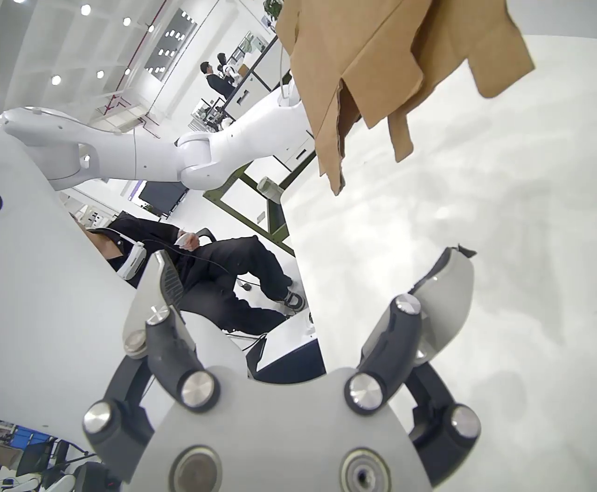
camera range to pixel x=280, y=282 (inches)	44.8
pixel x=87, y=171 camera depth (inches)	15.6
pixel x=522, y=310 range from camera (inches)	7.8
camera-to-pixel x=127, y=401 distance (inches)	2.7
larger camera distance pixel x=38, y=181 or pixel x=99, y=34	pixel x=99, y=34
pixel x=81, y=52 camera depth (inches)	153.5
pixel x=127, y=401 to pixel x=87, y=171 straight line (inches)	19.1
